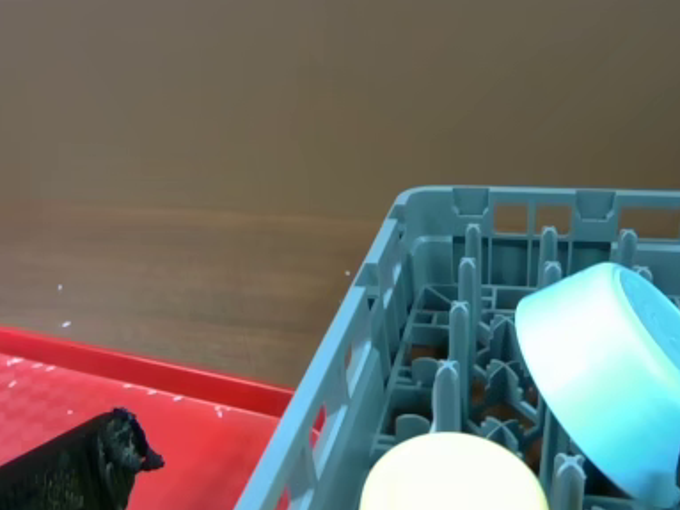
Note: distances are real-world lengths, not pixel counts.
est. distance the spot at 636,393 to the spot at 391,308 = 18.2cm
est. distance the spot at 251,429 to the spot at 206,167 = 40.7cm
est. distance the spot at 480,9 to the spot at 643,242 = 27.1cm
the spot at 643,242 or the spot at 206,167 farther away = The spot at 206,167
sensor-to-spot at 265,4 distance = 59.6cm
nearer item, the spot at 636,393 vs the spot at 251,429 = The spot at 636,393
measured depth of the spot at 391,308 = 38.5cm
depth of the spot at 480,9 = 52.9cm
